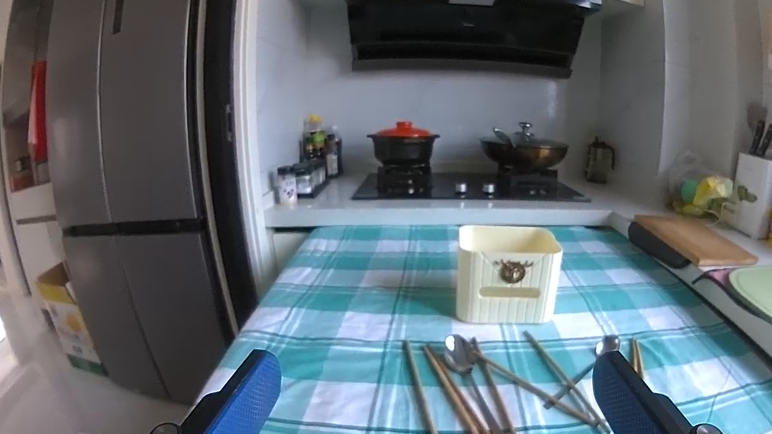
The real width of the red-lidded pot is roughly 20 centimeters.
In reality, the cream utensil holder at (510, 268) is 16 centimeters wide.
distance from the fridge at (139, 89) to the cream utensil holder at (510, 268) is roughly 113 centimeters
